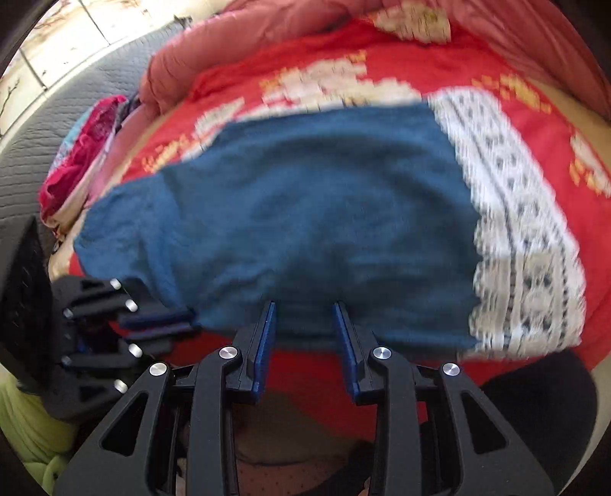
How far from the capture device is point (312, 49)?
0.382 meters

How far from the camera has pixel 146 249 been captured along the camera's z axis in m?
0.183

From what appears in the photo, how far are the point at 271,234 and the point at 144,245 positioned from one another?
144 millimetres

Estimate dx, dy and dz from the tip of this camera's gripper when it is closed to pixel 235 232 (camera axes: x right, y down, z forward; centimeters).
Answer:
(-4.5, -4.8, 1.8)

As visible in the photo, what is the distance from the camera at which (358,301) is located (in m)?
0.107

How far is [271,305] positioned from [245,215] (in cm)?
6.7

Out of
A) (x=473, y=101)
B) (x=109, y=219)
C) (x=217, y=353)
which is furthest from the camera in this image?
(x=109, y=219)

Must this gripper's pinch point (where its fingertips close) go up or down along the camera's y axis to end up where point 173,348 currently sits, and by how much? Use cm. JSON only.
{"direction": "down", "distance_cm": 3.0}

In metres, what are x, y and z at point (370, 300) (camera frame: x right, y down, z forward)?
(0.032, 0.023, 0.105)

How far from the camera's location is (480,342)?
0.077 metres

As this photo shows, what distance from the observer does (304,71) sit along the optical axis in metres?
0.335

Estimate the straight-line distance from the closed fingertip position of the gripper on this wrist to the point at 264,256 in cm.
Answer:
4.0

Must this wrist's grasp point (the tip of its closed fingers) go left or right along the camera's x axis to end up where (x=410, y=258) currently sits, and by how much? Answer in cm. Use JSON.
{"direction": "right", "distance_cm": 5.0}

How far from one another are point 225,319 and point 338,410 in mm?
95

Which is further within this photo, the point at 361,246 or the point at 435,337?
the point at 361,246

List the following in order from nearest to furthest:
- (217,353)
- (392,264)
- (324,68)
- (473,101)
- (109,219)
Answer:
1. (217,353)
2. (392,264)
3. (473,101)
4. (109,219)
5. (324,68)

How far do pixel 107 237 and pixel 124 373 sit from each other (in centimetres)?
21.1

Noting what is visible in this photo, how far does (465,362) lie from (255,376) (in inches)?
3.77

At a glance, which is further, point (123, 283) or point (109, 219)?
point (109, 219)

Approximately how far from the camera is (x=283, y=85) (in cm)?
32.4

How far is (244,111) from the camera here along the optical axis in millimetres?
315

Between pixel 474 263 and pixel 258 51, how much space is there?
656mm

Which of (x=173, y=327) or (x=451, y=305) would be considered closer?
(x=451, y=305)

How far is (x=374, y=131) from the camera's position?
0.146 metres

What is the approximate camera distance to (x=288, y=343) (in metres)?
0.120

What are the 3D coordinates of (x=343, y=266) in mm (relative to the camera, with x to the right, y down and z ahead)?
(19, 8, 113)

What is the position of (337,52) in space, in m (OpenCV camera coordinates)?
(0.070, -0.412, 0.353)
